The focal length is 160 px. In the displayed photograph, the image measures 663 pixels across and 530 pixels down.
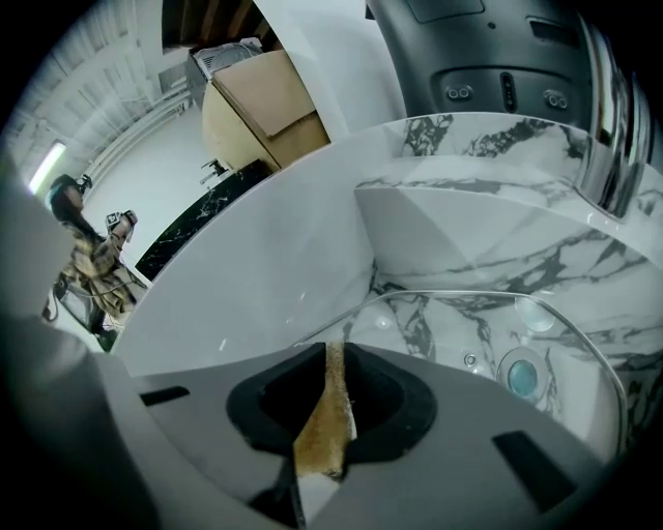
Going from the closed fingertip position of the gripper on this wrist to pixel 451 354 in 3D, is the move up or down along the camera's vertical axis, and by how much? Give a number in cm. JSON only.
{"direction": "down", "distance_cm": 3.1}

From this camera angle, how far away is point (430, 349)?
129 millimetres

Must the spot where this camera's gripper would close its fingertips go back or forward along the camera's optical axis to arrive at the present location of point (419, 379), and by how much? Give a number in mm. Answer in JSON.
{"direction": "back", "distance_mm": 51}

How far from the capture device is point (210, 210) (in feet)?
1.235

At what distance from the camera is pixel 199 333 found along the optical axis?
7.4 cm

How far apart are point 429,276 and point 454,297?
0.036 metres

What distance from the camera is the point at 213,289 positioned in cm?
7.6

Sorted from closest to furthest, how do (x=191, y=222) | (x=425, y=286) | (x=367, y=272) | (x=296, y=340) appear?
(x=296, y=340), (x=425, y=286), (x=367, y=272), (x=191, y=222)

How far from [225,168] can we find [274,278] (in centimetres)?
87.7

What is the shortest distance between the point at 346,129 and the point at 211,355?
22.30 inches

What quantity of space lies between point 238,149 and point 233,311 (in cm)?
62.6

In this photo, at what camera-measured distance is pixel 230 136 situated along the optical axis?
38.3 cm

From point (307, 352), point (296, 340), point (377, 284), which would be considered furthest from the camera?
point (377, 284)

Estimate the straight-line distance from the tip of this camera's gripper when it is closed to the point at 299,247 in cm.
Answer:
6.9

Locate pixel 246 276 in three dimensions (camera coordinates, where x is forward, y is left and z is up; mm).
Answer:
(89, 54, -6)

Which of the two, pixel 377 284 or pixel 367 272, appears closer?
pixel 367 272

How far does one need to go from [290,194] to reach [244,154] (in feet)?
1.877

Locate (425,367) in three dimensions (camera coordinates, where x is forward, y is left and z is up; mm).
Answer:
(64, -46, -51)

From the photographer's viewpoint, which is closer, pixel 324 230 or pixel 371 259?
pixel 324 230

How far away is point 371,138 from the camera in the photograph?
0.398 feet

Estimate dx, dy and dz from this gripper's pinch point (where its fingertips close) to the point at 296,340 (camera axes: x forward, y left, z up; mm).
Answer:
(28, 27, -14)

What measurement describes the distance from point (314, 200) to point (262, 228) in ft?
0.136

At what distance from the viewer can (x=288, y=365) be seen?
0.234ft

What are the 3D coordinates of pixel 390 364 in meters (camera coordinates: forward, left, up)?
(0.071, -0.029, -0.051)

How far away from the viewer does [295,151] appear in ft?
1.372

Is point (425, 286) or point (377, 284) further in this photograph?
point (377, 284)

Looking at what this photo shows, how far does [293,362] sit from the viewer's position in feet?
0.246
